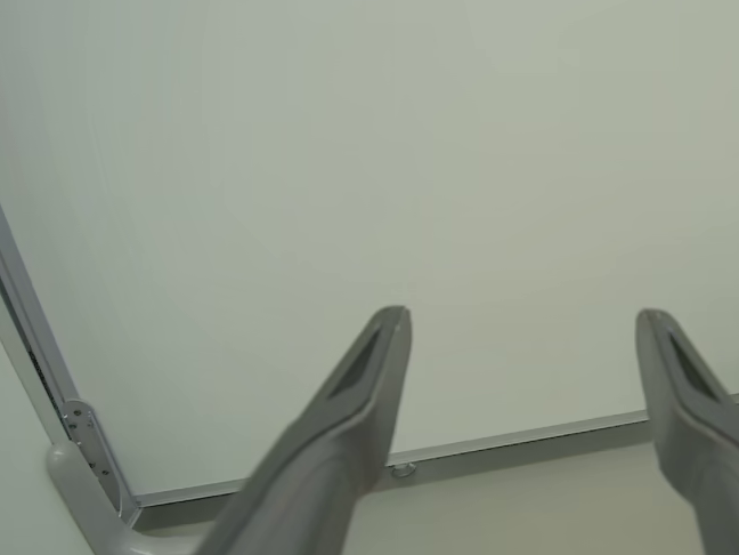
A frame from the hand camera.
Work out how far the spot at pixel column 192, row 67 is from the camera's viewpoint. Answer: 0.628m
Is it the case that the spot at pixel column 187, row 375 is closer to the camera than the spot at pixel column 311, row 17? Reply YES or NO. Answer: NO
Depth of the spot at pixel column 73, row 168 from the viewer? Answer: 0.669m
